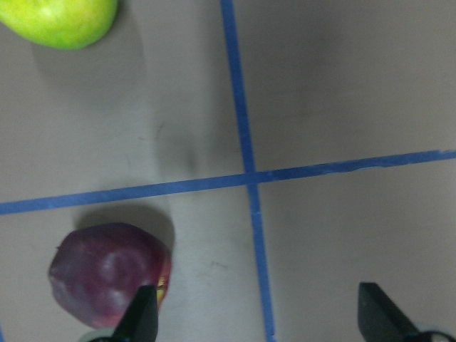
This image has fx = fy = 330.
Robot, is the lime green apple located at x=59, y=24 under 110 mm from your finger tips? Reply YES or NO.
NO.
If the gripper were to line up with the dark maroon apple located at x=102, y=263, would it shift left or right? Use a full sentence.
From the hand's current position, the dark maroon apple located at x=102, y=263 is to the left.
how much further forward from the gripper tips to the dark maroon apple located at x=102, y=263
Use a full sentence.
Along the gripper's pointing direction, the dark maroon apple located at x=102, y=263 lies ahead of the fingertips by 62 mm.
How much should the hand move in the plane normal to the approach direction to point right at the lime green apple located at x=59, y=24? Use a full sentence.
The alignment correction needed for the lime green apple located at x=59, y=24 in the end effector's frame is 117 mm left and 142 mm up.
